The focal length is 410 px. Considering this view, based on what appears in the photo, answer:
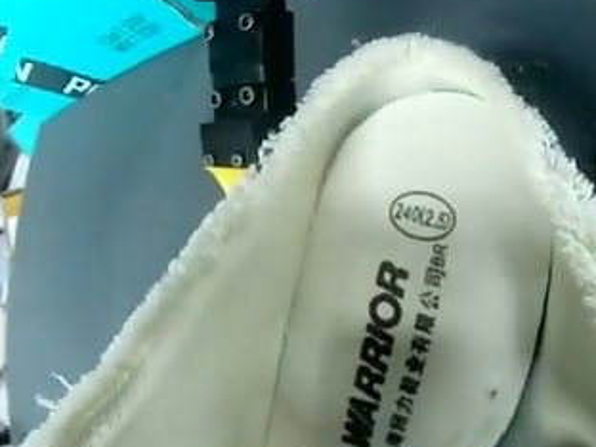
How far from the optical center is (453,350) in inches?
3.27

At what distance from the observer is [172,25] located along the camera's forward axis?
8.03 inches

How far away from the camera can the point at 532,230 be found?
0.273 feet

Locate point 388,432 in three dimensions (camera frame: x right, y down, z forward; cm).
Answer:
(2.1, 5.2, 8.9)

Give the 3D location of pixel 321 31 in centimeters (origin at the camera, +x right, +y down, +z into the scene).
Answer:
(0.5, -8.5, 16.3)

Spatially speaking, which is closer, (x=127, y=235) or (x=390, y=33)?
(x=390, y=33)

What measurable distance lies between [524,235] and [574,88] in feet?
0.199

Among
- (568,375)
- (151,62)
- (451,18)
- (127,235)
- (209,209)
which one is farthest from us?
(151,62)

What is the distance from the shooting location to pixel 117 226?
8.62 inches

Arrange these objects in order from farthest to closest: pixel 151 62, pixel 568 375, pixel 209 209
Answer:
pixel 151 62 → pixel 209 209 → pixel 568 375

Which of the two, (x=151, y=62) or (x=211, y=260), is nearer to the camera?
(x=211, y=260)

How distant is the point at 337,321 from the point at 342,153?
0.044 meters

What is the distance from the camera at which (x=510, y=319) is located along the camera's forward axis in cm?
8.1

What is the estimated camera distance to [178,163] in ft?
0.638

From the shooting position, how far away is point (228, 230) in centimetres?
8.6

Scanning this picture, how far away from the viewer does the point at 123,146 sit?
0.235 meters

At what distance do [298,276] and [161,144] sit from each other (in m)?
0.139

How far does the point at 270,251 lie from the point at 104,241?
171 mm

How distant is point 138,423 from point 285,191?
0.060m

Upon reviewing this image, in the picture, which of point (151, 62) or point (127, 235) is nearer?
point (127, 235)

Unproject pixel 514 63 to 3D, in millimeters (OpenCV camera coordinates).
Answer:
(66, -58, 114)

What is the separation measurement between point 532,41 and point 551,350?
0.104 m

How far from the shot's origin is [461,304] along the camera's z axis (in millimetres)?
84
